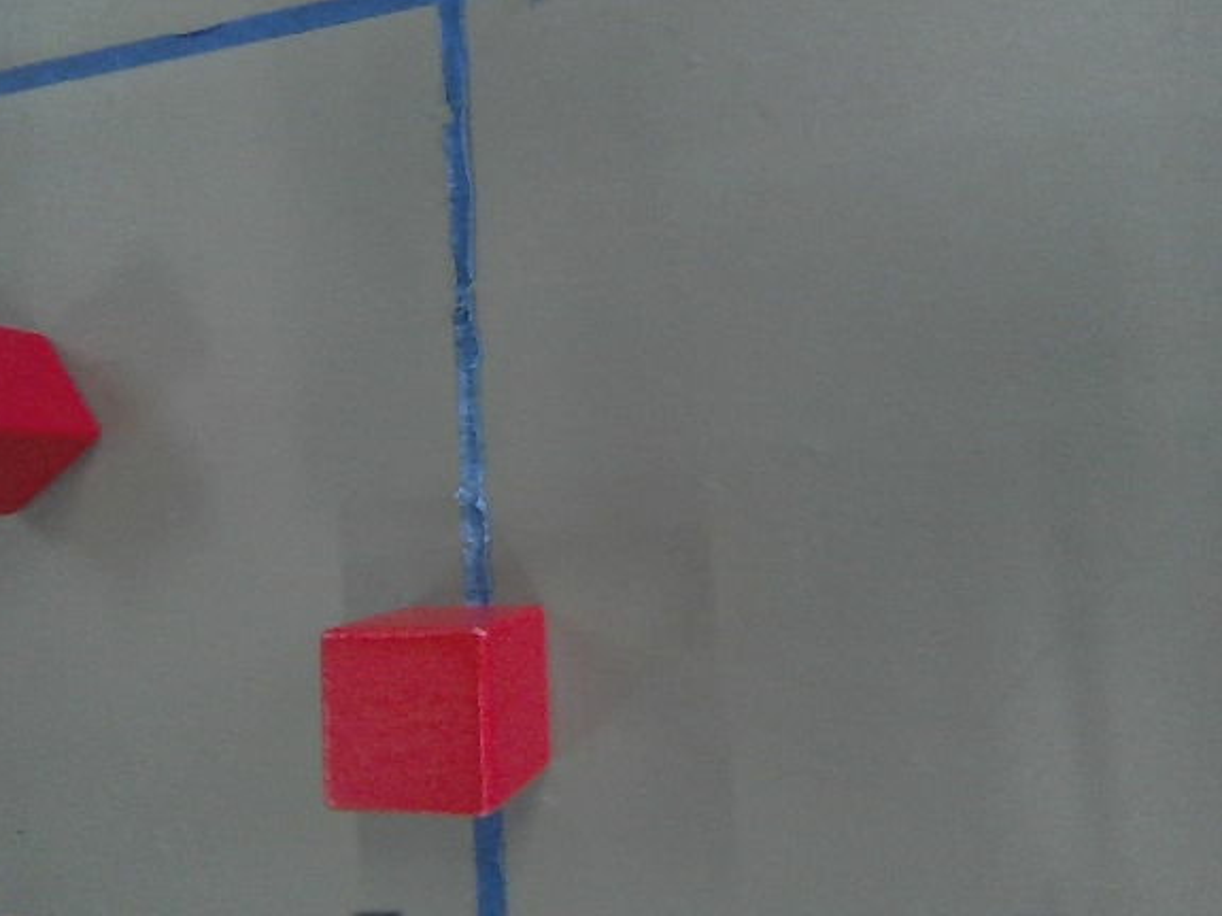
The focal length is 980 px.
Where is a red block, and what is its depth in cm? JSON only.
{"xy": [434, 691], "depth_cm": 26.5}
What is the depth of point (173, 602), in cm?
34.8
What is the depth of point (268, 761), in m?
0.333
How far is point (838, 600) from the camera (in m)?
0.289
